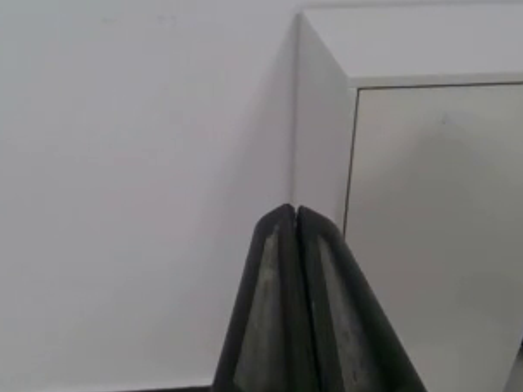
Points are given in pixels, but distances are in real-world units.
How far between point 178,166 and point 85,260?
0.665ft

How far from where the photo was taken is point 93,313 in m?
0.847

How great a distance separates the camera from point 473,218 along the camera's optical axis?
1.741ft

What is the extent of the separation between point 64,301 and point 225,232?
0.881ft

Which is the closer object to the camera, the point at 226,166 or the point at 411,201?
the point at 411,201

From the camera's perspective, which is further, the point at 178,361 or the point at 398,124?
the point at 178,361

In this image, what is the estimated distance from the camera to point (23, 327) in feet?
2.785

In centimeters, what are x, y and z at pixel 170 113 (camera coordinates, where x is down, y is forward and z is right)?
(-10.0, 70.2, -11.2)

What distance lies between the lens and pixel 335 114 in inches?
19.85

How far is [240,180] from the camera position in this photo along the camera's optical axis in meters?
0.757

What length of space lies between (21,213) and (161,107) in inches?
9.61

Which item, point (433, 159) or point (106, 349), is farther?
point (106, 349)

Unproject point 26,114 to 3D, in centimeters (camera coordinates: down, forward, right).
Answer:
(-9.7, 68.7, -28.4)

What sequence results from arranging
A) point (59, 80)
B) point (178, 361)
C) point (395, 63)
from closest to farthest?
point (395, 63), point (59, 80), point (178, 361)

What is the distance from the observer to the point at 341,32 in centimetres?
55.3

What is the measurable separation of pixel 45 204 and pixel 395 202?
1.546 ft

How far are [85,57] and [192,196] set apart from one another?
218 mm

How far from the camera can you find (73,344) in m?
0.877

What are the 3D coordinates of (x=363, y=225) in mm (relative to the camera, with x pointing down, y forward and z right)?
(28, 523, 94)

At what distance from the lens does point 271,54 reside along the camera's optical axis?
67.8cm

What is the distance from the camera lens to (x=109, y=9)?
2.091 ft

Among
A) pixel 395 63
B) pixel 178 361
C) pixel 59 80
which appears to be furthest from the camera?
pixel 178 361

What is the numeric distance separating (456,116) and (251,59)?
11.06 inches
